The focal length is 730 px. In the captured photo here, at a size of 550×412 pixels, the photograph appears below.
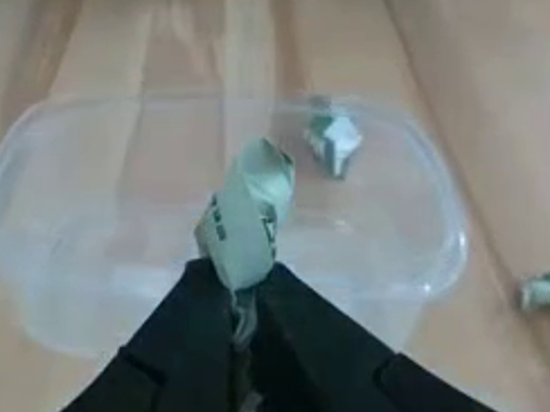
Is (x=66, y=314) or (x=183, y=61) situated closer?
(x=66, y=314)

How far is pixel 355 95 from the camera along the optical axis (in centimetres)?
36.3

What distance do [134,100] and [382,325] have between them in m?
0.167

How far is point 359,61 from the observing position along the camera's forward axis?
0.391m

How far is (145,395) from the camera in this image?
0.066 meters

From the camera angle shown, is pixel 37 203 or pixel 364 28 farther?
pixel 364 28

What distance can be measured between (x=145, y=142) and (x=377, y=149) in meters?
0.102

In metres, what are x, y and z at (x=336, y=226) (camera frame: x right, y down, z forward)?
(0.022, 0.007, 0.284)

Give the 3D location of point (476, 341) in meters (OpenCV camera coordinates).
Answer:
(0.063, 0.043, 0.244)

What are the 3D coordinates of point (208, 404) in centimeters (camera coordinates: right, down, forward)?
(-0.6, 1.8, 6.5)

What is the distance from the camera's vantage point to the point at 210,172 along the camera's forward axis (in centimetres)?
30.5

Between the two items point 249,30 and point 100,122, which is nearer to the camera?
point 100,122

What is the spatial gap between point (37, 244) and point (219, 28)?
0.653 ft

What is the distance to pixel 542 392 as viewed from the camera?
23.1 centimetres

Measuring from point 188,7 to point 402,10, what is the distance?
0.421 ft

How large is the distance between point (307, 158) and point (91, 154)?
0.306 feet

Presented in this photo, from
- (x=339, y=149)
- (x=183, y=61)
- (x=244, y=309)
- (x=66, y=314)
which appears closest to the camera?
(x=244, y=309)

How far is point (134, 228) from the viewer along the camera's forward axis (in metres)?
0.273

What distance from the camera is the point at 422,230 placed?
0.286 metres

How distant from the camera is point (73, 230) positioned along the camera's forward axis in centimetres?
26.9

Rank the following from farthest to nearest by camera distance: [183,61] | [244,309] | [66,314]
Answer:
[183,61] > [66,314] > [244,309]

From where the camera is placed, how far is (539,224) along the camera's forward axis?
0.295 m

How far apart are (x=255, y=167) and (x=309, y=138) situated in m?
0.222
